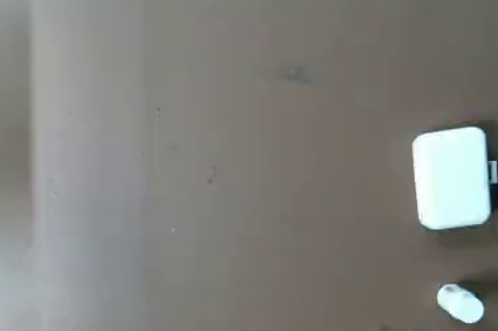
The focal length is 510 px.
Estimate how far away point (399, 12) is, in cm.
56.7
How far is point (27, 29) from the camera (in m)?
0.578
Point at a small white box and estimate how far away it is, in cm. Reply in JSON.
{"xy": [448, 156], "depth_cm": 55.8}
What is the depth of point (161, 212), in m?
0.607
